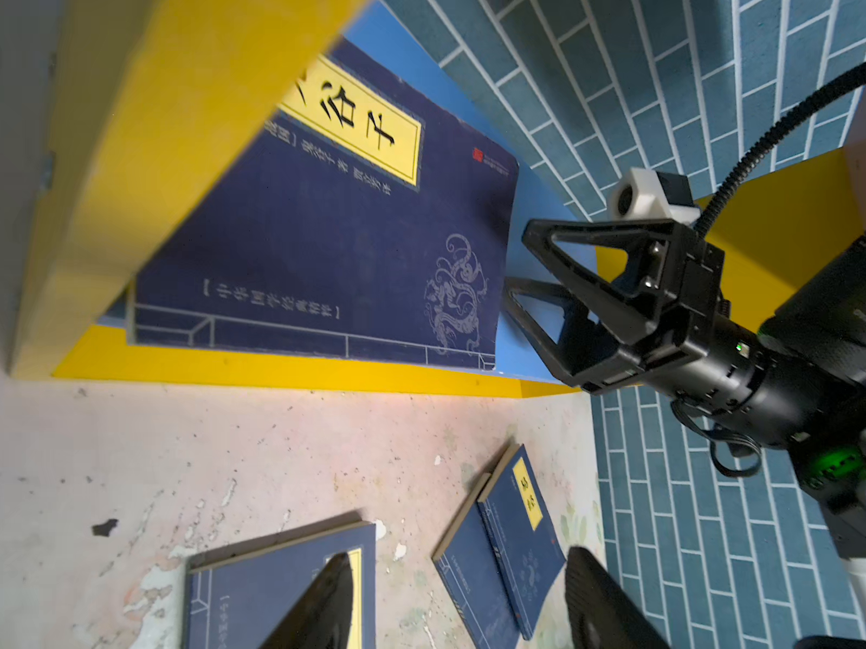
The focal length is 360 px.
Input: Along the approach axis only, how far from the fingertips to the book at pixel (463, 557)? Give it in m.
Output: About 0.203 metres.
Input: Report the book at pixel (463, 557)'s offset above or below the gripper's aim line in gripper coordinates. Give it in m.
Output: 0.277 metres down.
